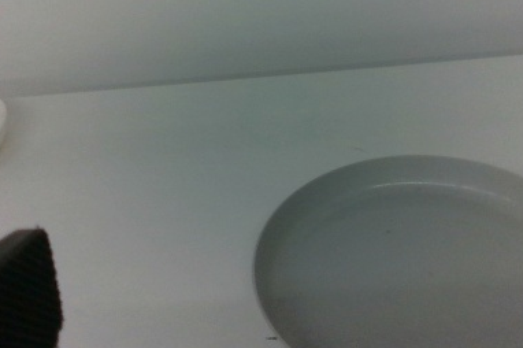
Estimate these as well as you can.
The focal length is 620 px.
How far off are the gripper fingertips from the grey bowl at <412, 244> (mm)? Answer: Roughly 269 mm
